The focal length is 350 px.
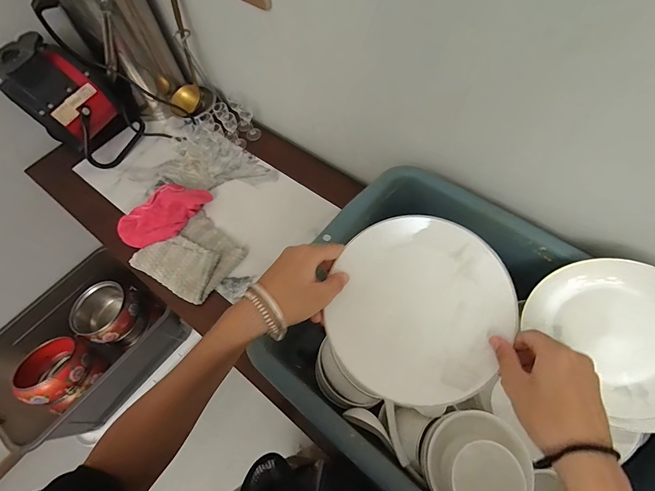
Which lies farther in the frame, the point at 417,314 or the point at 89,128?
the point at 89,128

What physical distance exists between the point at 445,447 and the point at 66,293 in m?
1.20

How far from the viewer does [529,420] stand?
25.5cm

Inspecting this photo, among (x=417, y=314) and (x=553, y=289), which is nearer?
(x=417, y=314)

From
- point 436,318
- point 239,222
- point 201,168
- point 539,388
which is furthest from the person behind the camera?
point 201,168

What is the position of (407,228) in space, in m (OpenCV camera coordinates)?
(0.084, -0.018, 0.366)

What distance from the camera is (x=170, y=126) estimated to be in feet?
2.92

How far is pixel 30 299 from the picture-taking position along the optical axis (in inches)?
41.05

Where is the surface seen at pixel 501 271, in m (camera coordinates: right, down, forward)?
(0.174, 0.026, 0.348)

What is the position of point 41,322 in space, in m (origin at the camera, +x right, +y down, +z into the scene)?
(-0.879, 0.239, 1.078)

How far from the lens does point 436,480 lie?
15.21 inches

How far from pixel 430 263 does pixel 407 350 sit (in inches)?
3.59

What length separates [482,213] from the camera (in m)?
0.52

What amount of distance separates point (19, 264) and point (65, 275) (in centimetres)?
12.1

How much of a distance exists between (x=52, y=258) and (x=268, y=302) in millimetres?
1075

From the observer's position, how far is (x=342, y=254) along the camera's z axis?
0.37m

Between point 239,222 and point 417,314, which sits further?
point 239,222

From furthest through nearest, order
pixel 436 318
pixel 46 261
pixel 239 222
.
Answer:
pixel 46 261 > pixel 239 222 > pixel 436 318

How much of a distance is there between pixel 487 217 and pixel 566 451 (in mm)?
343

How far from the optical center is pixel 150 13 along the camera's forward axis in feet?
2.43

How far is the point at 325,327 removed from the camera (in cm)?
36.0

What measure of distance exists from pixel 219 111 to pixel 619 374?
0.81 metres

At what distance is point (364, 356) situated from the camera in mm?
352
